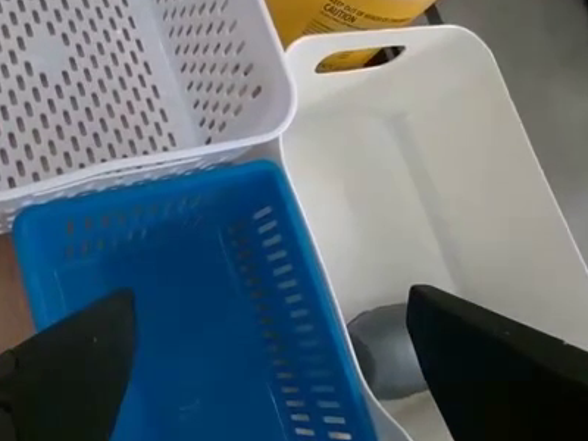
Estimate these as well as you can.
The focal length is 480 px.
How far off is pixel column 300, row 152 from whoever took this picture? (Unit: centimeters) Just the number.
29
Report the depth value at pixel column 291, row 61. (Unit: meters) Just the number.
0.22
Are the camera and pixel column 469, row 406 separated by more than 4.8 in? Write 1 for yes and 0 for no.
0
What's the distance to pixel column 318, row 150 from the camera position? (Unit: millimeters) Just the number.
296
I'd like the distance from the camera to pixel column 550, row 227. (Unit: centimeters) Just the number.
27
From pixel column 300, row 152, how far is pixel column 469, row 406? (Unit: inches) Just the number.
8
